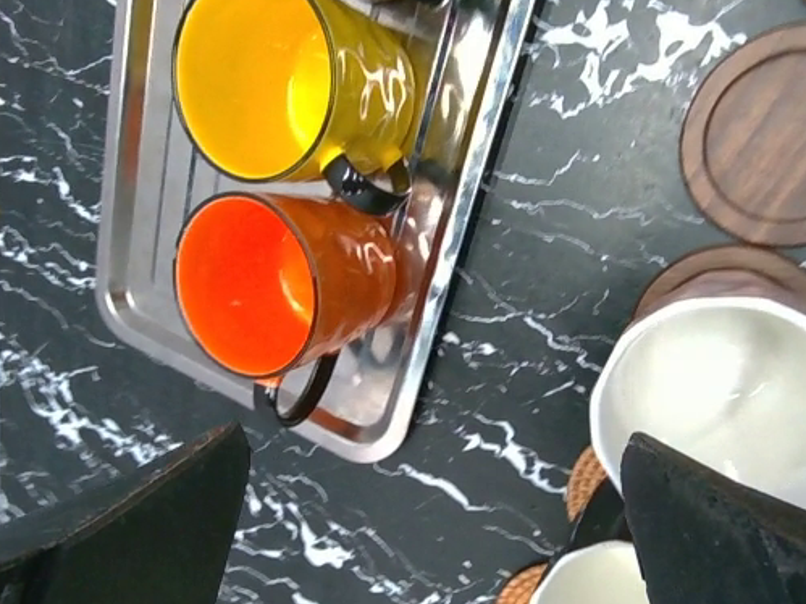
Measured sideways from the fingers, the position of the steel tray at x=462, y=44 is 0.5 inches to the right.
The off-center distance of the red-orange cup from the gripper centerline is 3.5 inches to the left.
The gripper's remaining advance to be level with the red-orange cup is 7.5 inches.
